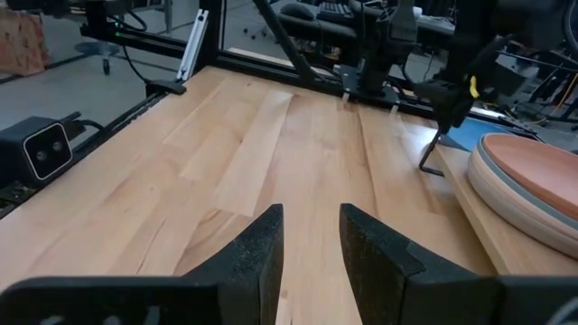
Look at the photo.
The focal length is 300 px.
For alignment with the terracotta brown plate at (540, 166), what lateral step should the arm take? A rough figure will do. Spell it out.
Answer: twenty-seven centimetres right
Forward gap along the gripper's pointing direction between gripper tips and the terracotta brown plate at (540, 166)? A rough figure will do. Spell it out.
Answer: twenty-one centimetres
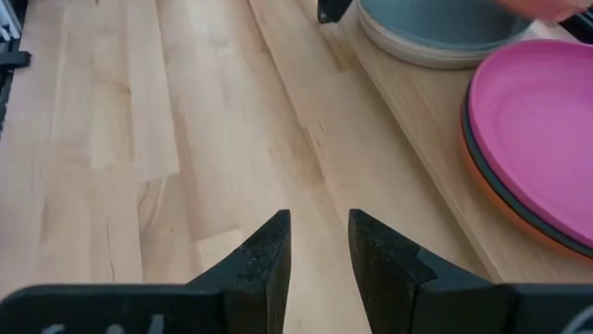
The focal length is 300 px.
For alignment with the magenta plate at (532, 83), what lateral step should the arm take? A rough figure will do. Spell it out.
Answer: twenty centimetres right
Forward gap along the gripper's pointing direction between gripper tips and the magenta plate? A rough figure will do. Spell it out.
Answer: eighteen centimetres
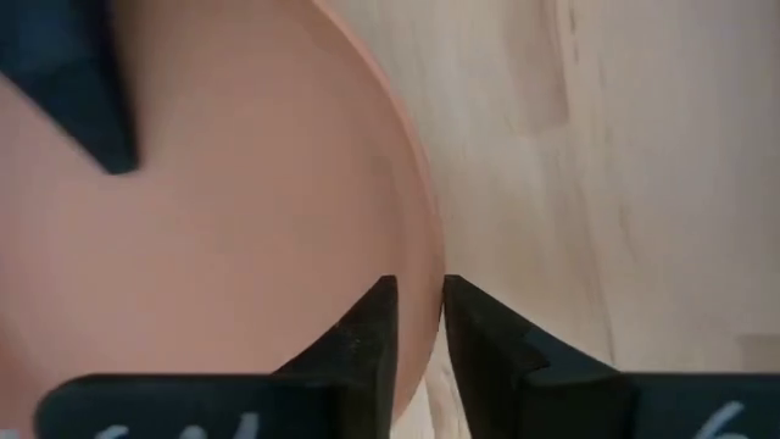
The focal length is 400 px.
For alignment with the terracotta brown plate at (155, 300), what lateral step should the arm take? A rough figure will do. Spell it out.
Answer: ten centimetres left
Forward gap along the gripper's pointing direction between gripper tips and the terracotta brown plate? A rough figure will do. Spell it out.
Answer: four centimetres
